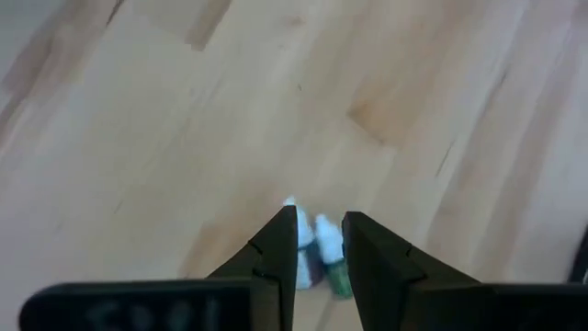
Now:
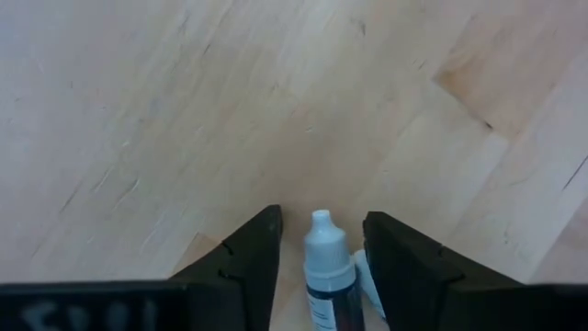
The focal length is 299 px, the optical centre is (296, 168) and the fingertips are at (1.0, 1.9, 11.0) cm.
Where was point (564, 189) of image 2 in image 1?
[436, 177]
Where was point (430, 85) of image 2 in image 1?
[344, 119]
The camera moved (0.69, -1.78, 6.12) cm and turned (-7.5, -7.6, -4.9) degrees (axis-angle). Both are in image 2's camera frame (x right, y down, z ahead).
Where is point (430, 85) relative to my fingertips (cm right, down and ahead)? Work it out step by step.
Same point in image 1: (344, 119)
Lens distortion: small
Without the rotation = (344, 119) rotated by (7.5, 7.6, 4.9) degrees = (394, 82)
Shift in x = 394 - 430 = -36 px
Pixels from centre = 394 - 296 = 98 px
Depth = (focal length * move right - pixels from centre * move ahead) / shift = (299 * 0.69 - 98 * 6.12) / (-36) = (206.31 - 599.76) / (-36) = -393.45 / (-36) = 10.9 cm
Right of the camera = (x - centre x) * depth / focal length = (430 - 296) * 10.9 / 299 = 4.9 cm
Down from the camera = (y - centre y) * depth / focal length = (85 - 168) * 10.9 / 299 = -3.0 cm
From the fingertips = (right, down, depth) - fingertips = (4.9, -3.0, 10.9) - (1.0, 1.9, 11.0) = (3.9, -4.9, -0.1) cm
Between the fingers? no
